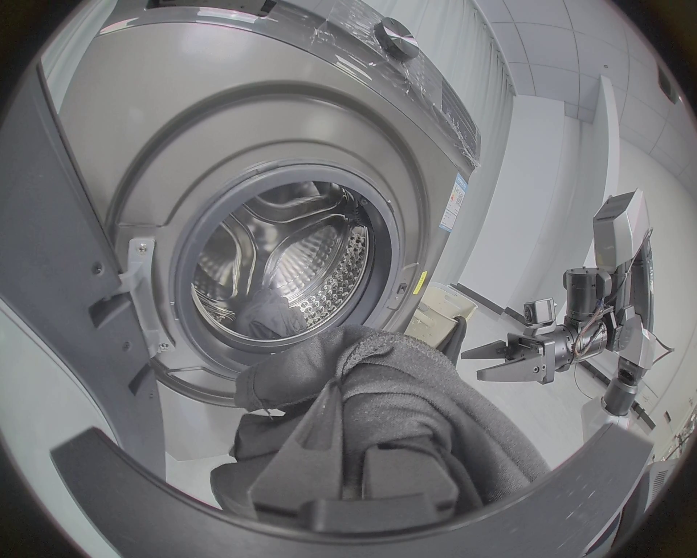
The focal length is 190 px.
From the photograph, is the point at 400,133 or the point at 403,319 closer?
the point at 400,133

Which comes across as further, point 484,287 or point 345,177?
point 484,287

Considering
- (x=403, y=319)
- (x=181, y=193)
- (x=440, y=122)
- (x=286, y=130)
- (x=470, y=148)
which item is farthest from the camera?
(x=403, y=319)

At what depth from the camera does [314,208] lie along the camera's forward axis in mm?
497

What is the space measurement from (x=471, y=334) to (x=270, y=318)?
149.1cm

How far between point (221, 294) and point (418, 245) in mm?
490

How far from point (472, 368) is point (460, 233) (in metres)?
1.32

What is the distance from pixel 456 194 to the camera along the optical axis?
0.32m

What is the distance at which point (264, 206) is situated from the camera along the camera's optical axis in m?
0.41

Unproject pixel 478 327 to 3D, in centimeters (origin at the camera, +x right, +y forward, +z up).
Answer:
(115.8, 143.7, -44.6)

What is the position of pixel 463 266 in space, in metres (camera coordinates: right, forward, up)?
(1.488, 2.194, 0.150)

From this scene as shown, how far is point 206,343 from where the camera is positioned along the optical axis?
0.609ft

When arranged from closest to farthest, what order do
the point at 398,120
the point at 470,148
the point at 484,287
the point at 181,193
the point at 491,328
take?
the point at 181,193
the point at 398,120
the point at 470,148
the point at 491,328
the point at 484,287

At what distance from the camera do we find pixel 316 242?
0.56m

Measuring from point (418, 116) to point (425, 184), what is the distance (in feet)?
0.33

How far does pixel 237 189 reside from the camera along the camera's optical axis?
0.14 meters

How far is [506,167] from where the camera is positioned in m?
1.63

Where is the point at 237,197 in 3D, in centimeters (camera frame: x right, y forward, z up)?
(-9.6, 14.2, 6.9)

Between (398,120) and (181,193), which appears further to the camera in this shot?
(398,120)

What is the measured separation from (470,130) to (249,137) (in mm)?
379

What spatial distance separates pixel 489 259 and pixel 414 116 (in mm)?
2445

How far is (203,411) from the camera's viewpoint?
8.31 inches

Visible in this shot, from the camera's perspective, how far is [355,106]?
0.15 meters
